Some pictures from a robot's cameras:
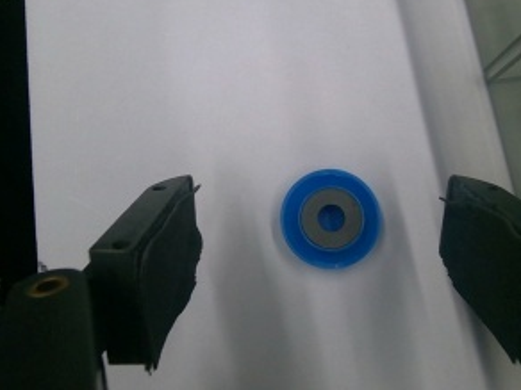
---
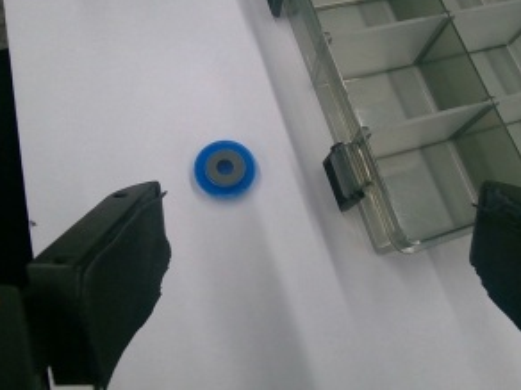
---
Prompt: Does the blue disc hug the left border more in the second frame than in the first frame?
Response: yes

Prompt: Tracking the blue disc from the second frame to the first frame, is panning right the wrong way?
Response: no

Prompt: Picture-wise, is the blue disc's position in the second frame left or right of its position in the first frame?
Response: left

